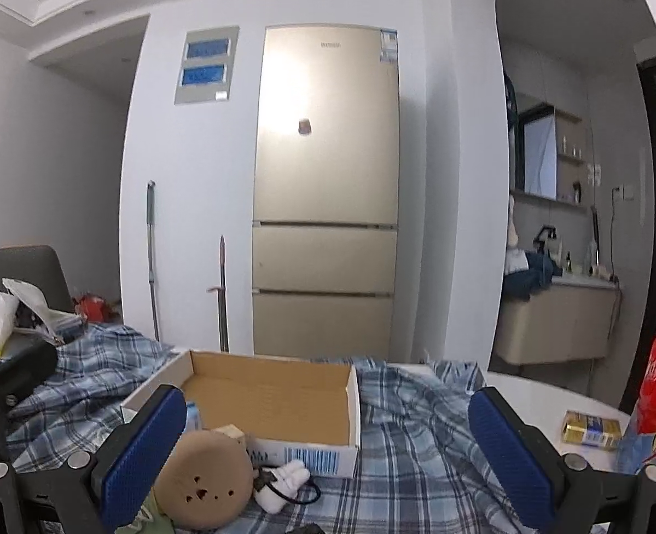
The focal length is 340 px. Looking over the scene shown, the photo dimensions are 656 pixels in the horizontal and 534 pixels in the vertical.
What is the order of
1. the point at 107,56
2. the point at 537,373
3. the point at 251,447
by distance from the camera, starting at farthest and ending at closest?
1. the point at 107,56
2. the point at 537,373
3. the point at 251,447

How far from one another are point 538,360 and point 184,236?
1.90 meters

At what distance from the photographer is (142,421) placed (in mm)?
77

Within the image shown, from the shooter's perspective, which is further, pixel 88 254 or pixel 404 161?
pixel 88 254

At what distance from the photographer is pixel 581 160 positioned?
1.60 meters

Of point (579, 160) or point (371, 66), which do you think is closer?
point (371, 66)

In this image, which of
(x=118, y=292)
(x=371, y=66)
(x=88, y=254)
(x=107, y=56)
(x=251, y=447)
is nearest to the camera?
(x=251, y=447)

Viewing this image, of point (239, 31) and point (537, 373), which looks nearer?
point (239, 31)

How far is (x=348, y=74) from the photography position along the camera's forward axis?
1.12 meters

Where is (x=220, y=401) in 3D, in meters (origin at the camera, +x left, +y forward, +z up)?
(0.136, 0.385, -0.168)

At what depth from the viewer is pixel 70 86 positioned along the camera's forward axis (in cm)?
217.6

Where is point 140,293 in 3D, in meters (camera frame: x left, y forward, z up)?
(1.077, 1.722, -0.139)

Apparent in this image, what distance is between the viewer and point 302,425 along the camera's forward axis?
0.35 m

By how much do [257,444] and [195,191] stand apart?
164.0 centimetres

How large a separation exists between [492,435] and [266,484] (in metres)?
0.21

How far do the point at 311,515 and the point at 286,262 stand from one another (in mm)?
1017

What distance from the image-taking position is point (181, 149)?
1636 mm

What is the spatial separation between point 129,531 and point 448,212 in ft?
4.72

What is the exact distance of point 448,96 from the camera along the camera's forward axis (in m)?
1.30

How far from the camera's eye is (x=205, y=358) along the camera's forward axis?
1.464 feet

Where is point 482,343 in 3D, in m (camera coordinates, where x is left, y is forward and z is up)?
(-0.674, 1.324, -0.321)

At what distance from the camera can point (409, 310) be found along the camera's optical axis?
1.76 meters

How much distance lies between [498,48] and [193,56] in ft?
5.29
